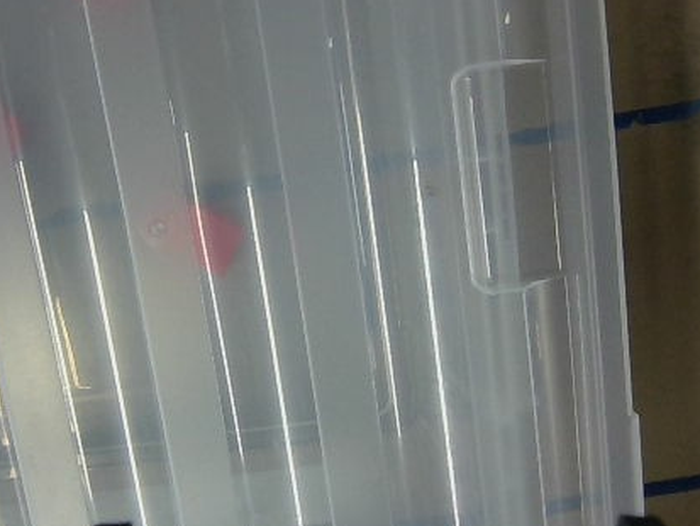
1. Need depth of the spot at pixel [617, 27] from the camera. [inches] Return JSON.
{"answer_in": 18.2}
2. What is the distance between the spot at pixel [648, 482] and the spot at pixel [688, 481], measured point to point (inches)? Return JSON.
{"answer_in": 1.1}
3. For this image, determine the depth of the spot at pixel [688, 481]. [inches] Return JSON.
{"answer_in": 20.5}
